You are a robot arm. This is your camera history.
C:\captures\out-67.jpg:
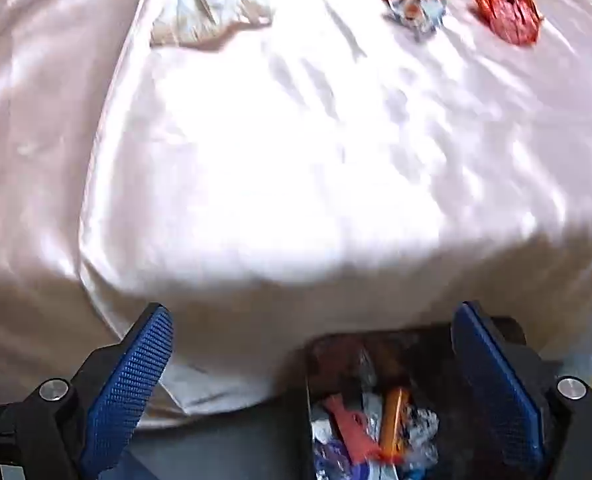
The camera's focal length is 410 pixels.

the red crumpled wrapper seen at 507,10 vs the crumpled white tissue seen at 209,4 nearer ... The crumpled white tissue
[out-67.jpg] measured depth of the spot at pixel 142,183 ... 6.3 in
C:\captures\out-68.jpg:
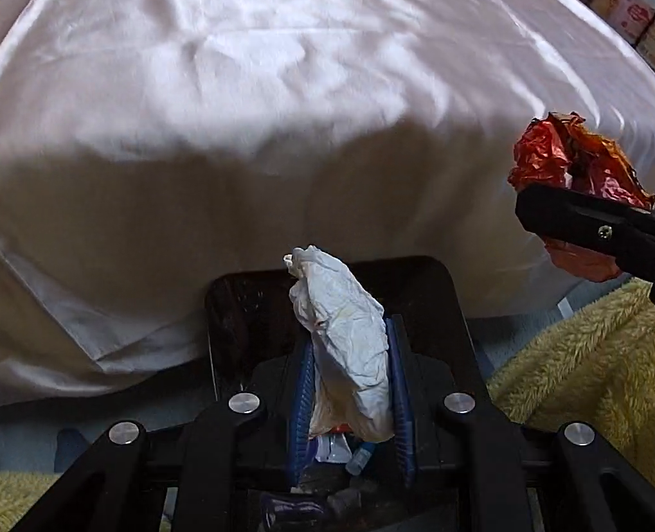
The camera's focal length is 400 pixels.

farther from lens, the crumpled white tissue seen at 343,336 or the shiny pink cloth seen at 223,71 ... The shiny pink cloth
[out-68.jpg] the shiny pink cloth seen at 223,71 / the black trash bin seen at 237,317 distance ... 6.5 in
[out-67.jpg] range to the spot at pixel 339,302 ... 7.3 in
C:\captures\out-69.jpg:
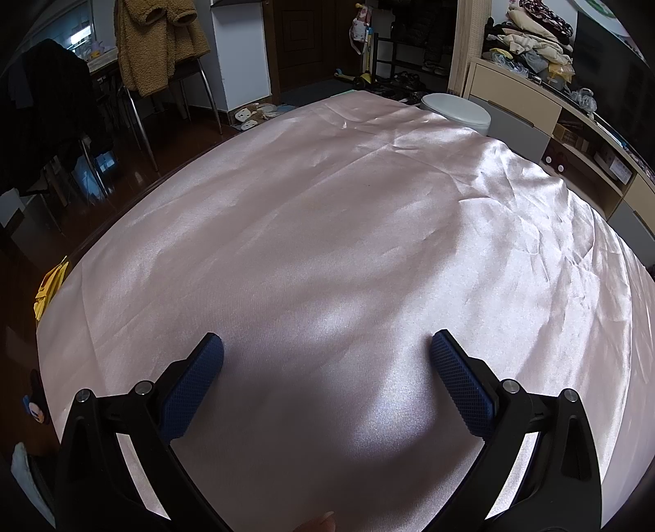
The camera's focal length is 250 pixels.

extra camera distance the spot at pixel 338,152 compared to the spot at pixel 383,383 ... 4.2 in
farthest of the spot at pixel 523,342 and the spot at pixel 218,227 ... The spot at pixel 218,227
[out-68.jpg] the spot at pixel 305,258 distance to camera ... 4.5 in
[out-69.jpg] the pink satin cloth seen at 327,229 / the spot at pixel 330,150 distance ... 3.9 in
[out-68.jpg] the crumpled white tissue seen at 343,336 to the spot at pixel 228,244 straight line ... 5.2 in
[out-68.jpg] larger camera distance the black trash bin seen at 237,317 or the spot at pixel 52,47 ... The black trash bin seen at 237,317
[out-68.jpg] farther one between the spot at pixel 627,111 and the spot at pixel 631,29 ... The spot at pixel 631,29
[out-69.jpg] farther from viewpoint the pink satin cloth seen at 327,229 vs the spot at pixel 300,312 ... The pink satin cloth seen at 327,229
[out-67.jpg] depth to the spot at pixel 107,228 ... 5.8 in
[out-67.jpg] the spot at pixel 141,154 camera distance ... 6.5 in
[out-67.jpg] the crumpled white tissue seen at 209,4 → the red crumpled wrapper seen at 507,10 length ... 9.3 in
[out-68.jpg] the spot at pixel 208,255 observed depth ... 8.5 in
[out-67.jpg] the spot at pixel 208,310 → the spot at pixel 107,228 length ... 2.1 in
